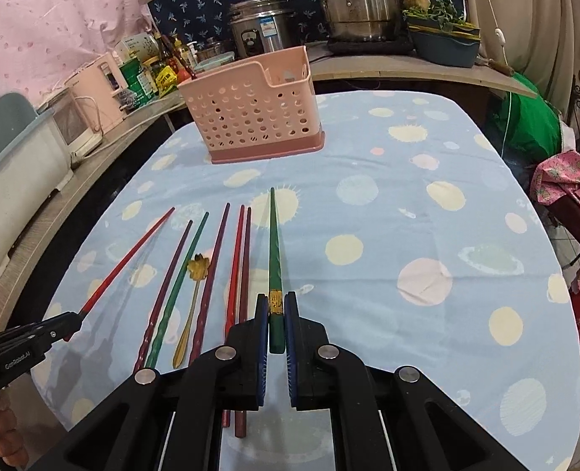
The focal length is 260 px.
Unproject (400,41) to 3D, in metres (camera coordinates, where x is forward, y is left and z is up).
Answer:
(0.595, -0.355, 0.610)

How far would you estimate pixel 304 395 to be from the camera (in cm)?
6.4

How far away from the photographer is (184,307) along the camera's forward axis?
23.2cm

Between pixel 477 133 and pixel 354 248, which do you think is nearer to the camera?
pixel 354 248

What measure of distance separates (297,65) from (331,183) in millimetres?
184

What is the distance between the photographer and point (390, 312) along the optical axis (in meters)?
0.186

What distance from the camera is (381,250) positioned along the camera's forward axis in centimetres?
22.5

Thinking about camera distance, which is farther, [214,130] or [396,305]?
[214,130]

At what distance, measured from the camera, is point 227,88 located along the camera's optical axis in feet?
0.980

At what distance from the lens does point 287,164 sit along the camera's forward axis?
1.130ft

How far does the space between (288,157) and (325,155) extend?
52 mm

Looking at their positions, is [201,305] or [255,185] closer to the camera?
[201,305]

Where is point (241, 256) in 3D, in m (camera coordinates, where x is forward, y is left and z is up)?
(0.259, 0.049, -0.021)

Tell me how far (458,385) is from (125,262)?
1.232 feet

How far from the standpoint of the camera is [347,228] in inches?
9.89

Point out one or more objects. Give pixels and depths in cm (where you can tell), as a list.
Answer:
- green chopstick (274, 246)
- rice cooker (263, 27): 67.8 cm
- light blue planet-print cloth (422, 334): 16.7 cm

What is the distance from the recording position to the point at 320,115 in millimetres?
440

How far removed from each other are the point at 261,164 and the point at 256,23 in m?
0.697
